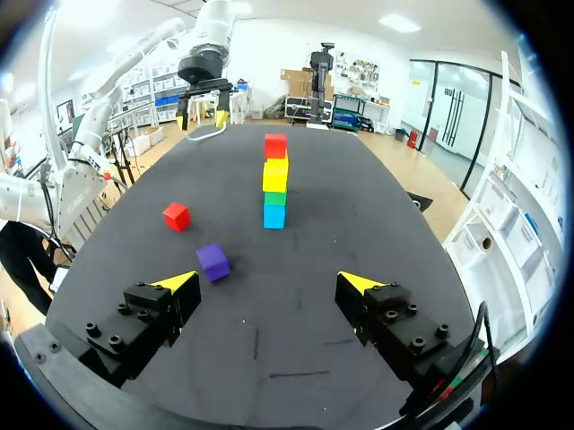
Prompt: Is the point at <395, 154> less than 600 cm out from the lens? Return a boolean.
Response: True

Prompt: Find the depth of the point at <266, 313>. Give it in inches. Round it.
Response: 7 in

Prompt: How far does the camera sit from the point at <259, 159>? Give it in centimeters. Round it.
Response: 46 cm

